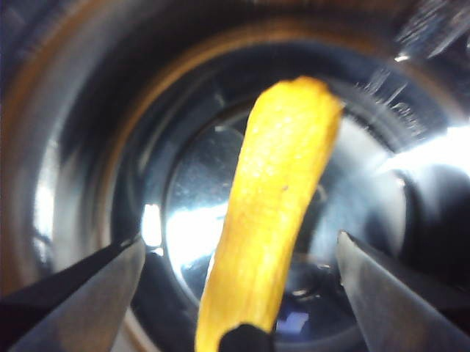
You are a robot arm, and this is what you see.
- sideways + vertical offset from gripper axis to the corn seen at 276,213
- 14 millimeters right and 13 millimeters up
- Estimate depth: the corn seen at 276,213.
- 126 millimeters
